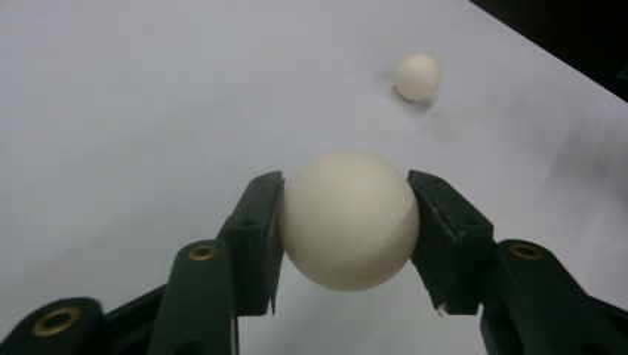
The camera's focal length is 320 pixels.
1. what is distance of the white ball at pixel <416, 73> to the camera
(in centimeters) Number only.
27
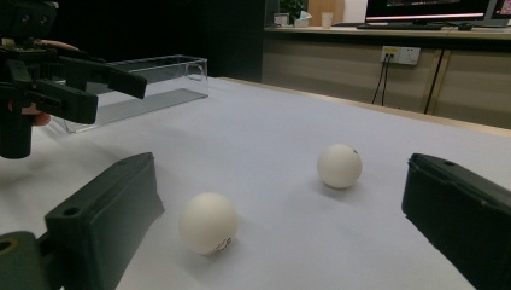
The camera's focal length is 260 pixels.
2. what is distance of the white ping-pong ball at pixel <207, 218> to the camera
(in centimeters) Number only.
16
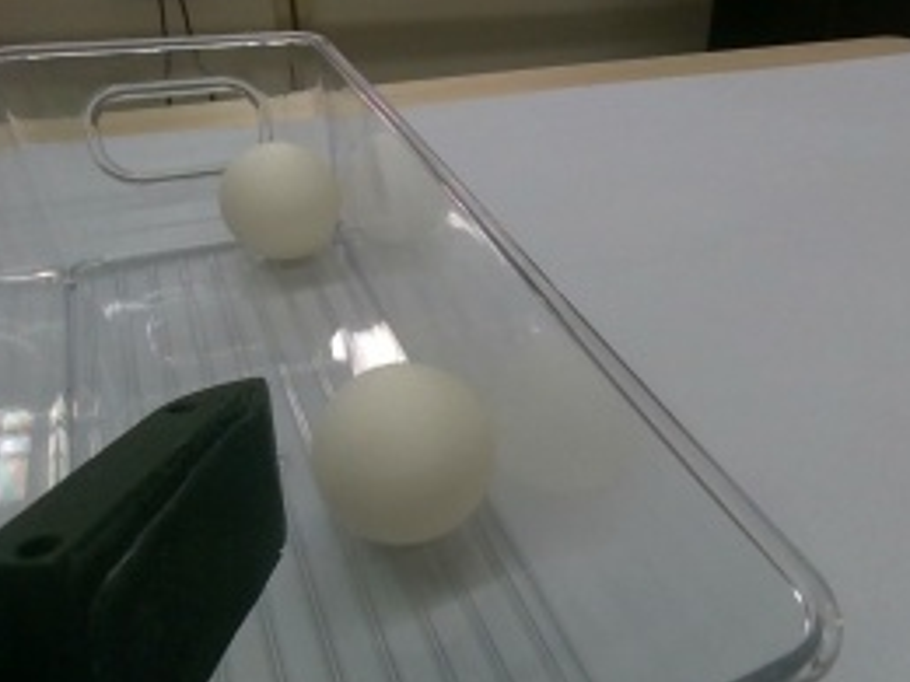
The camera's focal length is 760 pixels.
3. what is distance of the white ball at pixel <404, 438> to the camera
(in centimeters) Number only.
16
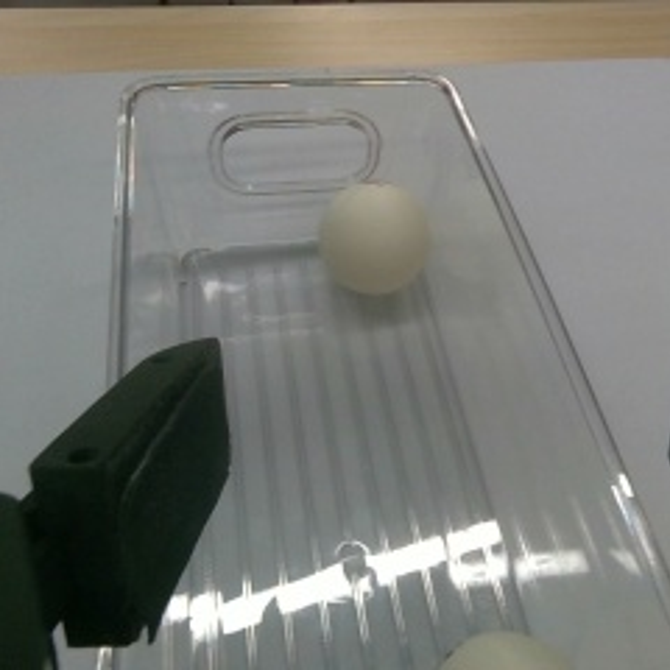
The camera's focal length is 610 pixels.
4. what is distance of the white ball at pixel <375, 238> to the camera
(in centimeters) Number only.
21
